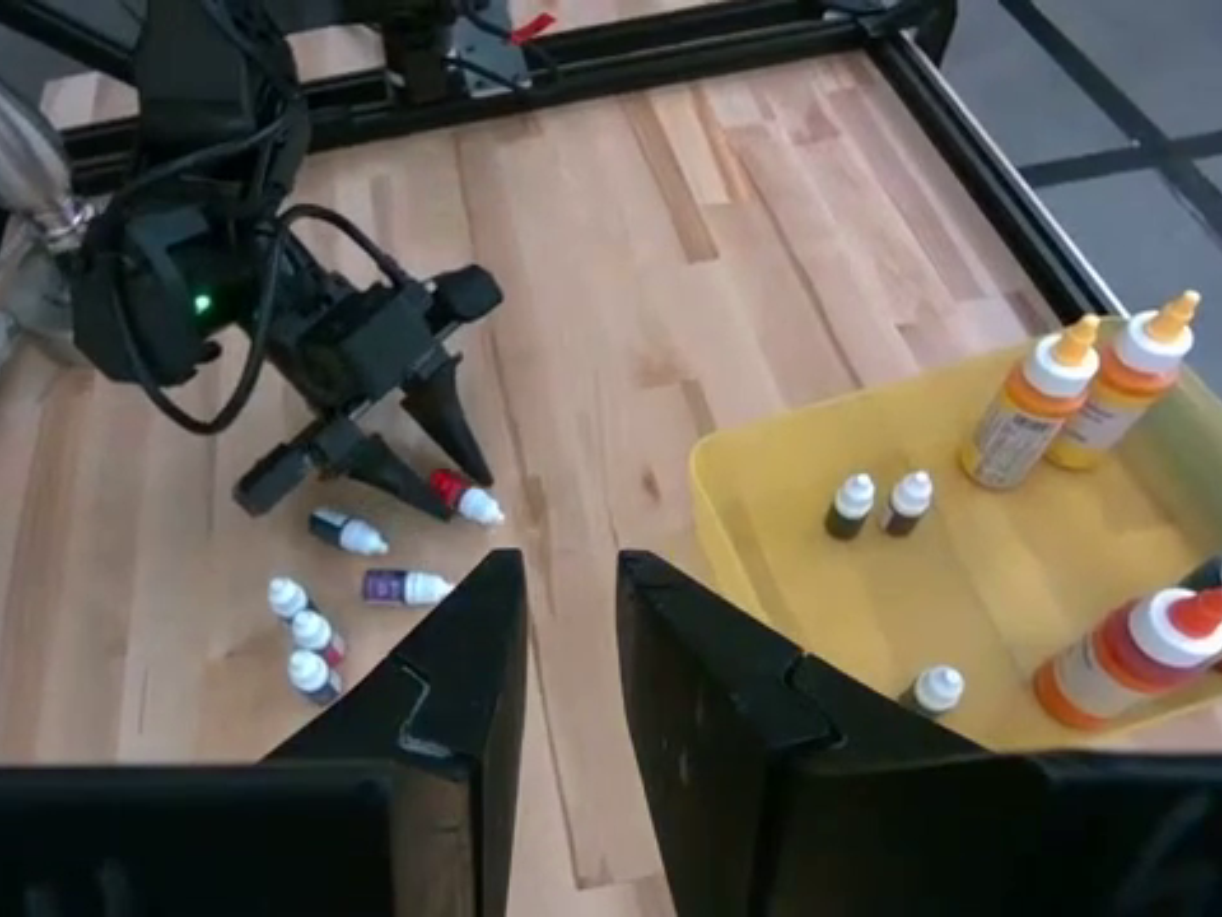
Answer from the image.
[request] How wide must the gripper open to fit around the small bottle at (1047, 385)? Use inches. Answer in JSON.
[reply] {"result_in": 1.3}
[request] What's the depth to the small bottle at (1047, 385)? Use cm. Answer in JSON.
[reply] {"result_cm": 38.4}
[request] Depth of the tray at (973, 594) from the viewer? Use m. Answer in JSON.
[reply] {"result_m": 0.423}
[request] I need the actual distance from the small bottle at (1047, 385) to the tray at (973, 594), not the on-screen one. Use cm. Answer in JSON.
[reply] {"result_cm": 11.2}
